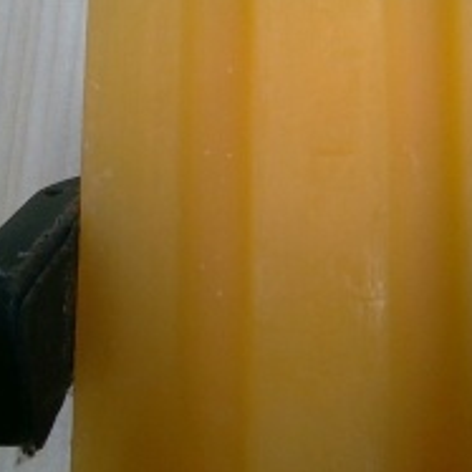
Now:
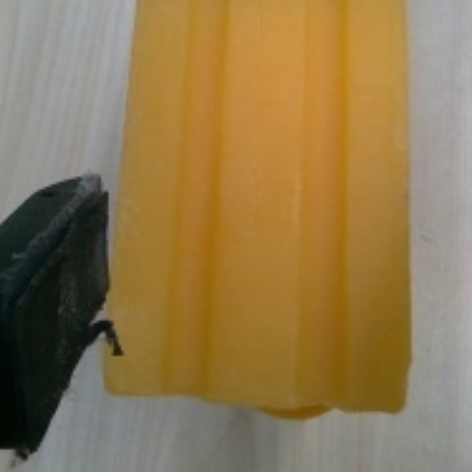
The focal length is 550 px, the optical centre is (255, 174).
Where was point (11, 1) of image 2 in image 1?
out of view
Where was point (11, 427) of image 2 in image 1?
on the gripper
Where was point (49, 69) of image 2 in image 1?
out of view
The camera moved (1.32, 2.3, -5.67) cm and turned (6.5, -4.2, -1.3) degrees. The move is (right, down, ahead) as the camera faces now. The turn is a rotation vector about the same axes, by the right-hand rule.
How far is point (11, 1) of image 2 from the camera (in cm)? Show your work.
Same point in image 1: out of view, so can't triangulate
Estimated depth ≈ 24.7 cm
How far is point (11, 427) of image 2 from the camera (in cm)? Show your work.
Same point in image 1: it moves with the camera, so can't triangulate
Estimated depth ≈ 6.8 cm
